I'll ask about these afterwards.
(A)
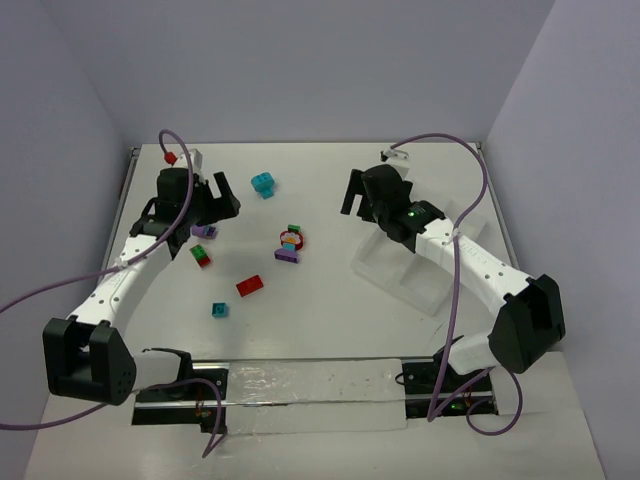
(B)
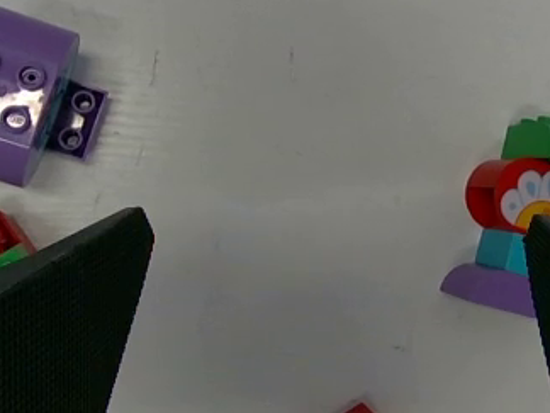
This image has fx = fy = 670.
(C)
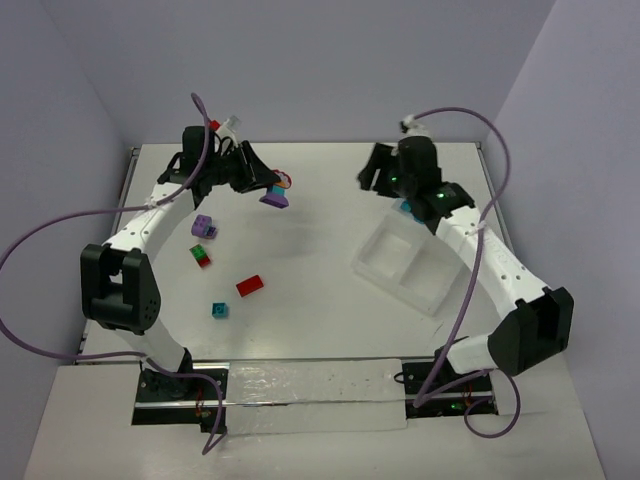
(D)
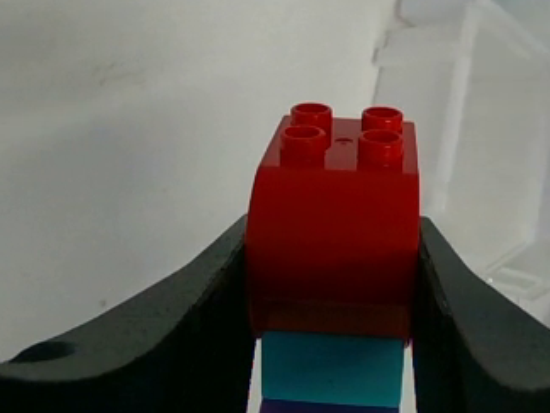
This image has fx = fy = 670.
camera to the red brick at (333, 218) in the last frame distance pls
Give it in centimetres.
12.4

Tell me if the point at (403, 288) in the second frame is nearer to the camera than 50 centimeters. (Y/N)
Y

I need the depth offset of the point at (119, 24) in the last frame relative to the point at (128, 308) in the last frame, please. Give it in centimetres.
24.5

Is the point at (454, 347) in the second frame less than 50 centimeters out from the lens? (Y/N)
Y

